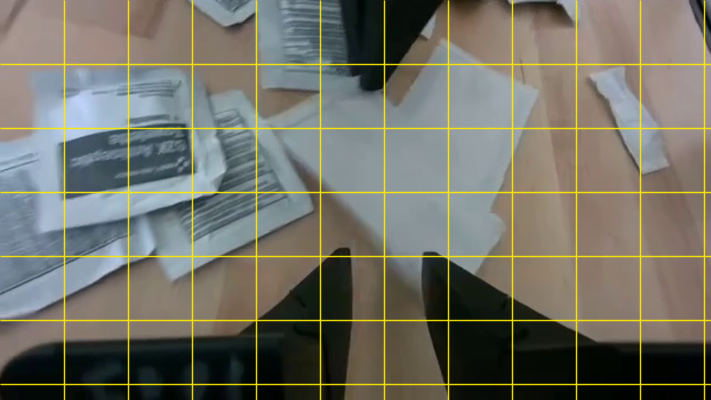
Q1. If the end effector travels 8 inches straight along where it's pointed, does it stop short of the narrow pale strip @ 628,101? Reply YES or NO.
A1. NO.

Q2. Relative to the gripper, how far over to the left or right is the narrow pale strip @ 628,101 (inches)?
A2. My estimate is 5.3 inches to the right.

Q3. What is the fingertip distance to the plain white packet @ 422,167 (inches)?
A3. I'd put it at 2.0 inches.

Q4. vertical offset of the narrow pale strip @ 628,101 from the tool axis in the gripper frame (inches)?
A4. Moving 1.6 inches up aligns it.

